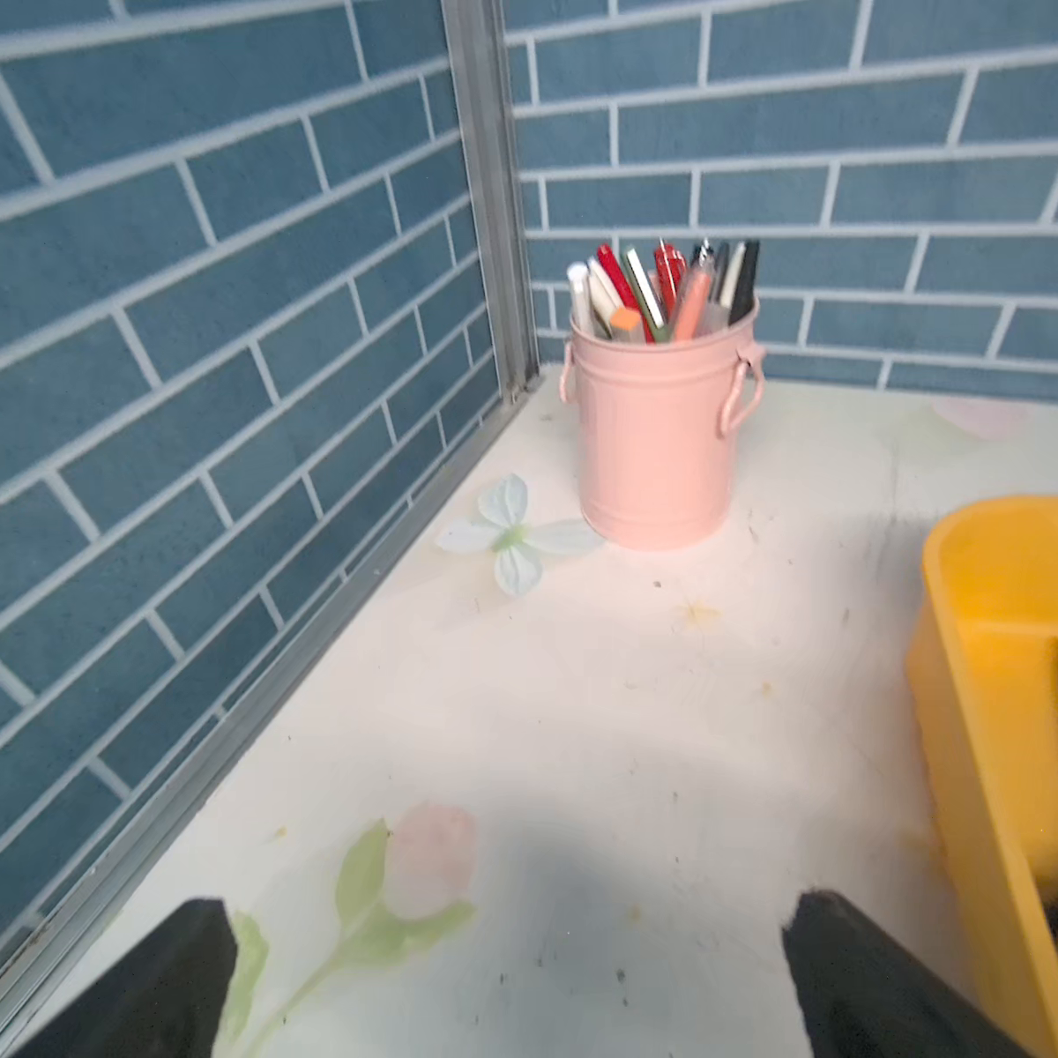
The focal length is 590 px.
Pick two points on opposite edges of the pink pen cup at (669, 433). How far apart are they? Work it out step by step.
True size ≈ 11.2 cm
Endpoints: (659, 345), (683, 546)
Apparent size = √((683 - 659)² + (546 - 345)²) = 202 px
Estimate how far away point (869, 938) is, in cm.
7.6
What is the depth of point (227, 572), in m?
0.35
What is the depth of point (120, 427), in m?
0.28
